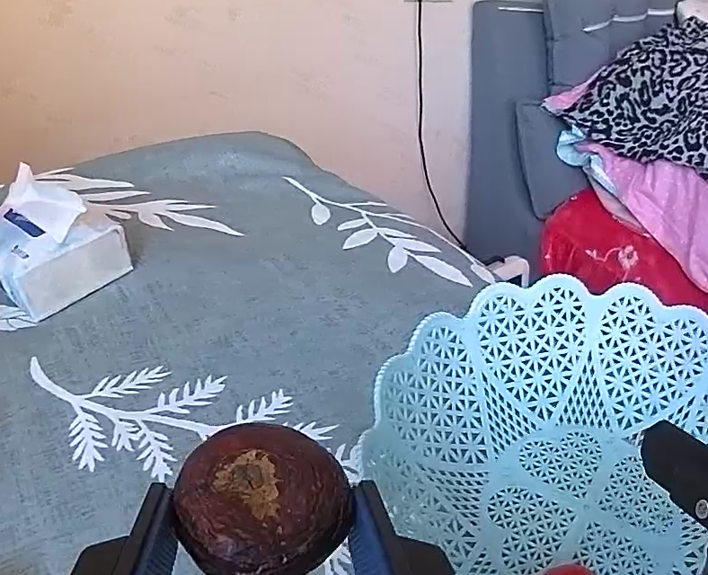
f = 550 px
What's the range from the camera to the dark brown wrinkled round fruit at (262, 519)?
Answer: About 3.9in
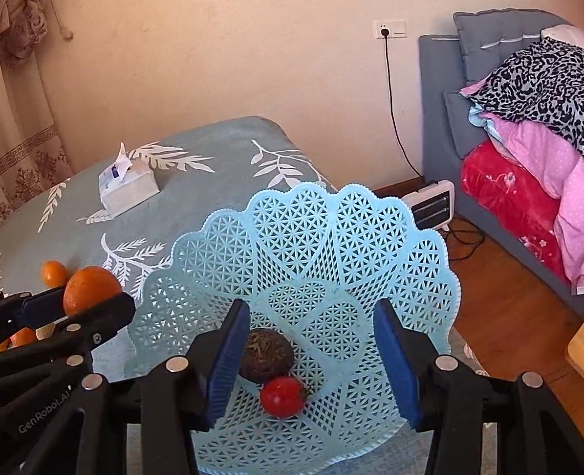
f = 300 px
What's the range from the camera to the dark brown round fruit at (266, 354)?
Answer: About 7.0in
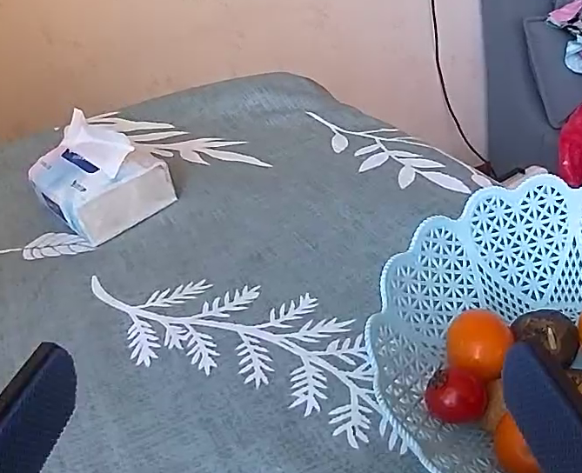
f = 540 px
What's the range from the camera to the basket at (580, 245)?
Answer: About 11.6in
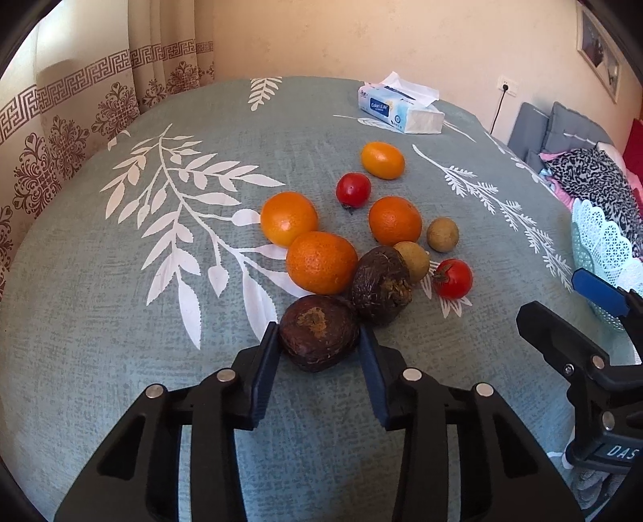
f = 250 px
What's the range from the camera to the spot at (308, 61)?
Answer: About 31.5in
